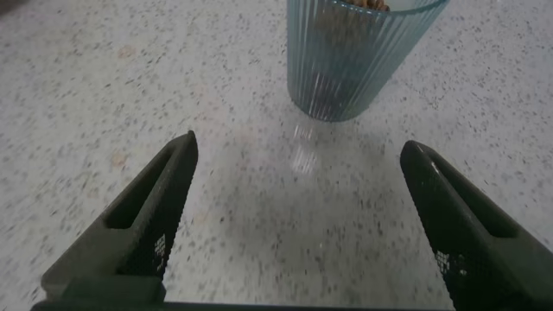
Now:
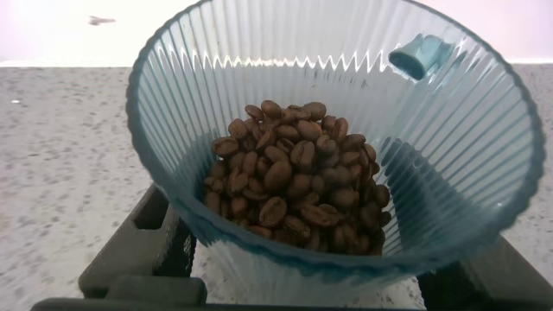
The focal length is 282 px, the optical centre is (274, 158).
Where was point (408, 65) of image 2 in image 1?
out of view
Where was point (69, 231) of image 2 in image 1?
[173, 63]
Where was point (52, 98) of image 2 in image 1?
out of view
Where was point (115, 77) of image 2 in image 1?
out of view
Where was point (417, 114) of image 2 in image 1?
out of view
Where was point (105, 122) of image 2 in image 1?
out of view
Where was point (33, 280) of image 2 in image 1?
[152, 87]
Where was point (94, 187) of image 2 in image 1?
[189, 38]
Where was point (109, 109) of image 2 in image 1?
out of view
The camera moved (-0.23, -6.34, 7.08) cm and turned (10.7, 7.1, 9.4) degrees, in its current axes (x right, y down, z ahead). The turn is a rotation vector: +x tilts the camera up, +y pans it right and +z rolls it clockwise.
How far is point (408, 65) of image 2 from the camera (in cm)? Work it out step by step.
In image 1: out of view, so can't triangulate
Estimated depth ~ 11.8 cm
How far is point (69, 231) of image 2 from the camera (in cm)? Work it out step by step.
In image 1: (173, 63)
Lens distortion: small
Corrected for the turn = (173, 63) rotated by (-10.7, -7.1, -9.4) degrees = (126, 136)
Shift in y = 136 - 231 = -95 px
Pixels from centre = 136 - 158 = -22 px
Depth = (focal length * move down - pixels from centre * move ahead) / shift = (282 * (-6.34) - (-22) * 7.08) / (-95) = (-1787.88 - (-155.76)) / (-95) = -1632.12 / (-95) = 17.2 cm
